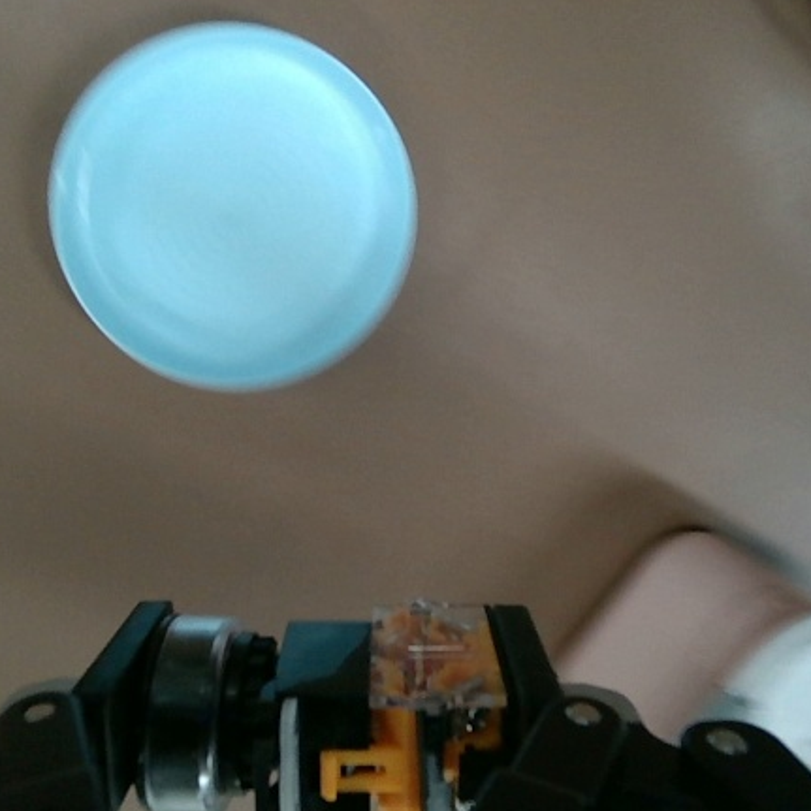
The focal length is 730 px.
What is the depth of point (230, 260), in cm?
39.5
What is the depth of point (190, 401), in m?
0.427
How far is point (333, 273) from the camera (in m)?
0.415
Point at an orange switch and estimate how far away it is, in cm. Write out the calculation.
Pixel: (418, 704)
Endpoints: (371, 690), (501, 738)
Size in the image = √((501 - 371)² + (738 - 690)²) = 139 px
Actual size ≈ 2.4 cm
Depth = focal length · actual size / size in the image = 730 · 2.4 / 139 = 12.6 cm
